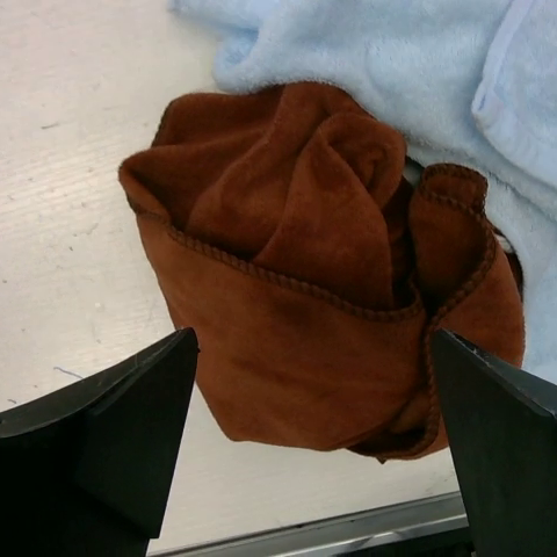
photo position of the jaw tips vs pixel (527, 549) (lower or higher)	higher
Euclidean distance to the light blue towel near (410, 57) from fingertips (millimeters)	126
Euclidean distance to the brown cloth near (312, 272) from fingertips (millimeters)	49
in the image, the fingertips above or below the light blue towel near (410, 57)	below
